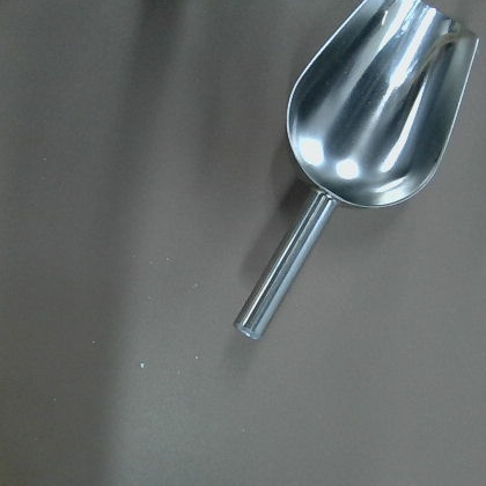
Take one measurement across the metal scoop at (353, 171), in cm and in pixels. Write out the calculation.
Actual span ≈ 7.6 cm
Edge pixels: (292, 151), (415, 192)
Apparent span = √((415 - 292)² + (192 - 151)²) = 130 px
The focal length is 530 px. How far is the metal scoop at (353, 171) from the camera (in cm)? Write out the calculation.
Depth = focal length · actual span / apparent span = 530 · 7.6 / 130 = 31.0 cm
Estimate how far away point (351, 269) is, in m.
0.363
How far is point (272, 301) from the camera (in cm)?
30.6
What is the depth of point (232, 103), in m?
0.347
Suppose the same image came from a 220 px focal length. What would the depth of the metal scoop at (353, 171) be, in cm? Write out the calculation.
Depth = focal length · actual span / apparent span = 220 · 7.6 / 130 = 12.9 cm
